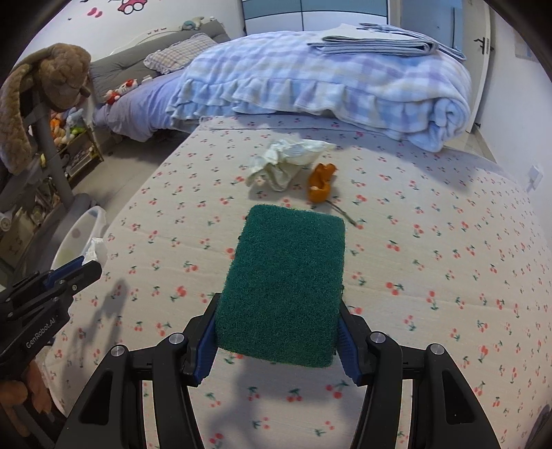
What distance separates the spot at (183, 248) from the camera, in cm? 21.0 centimeters
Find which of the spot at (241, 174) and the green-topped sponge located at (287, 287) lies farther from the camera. the spot at (241, 174)
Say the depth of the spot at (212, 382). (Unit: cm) 13.4 centimeters
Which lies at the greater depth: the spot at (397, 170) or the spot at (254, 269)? the spot at (397, 170)
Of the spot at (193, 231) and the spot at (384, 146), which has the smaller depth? the spot at (193, 231)
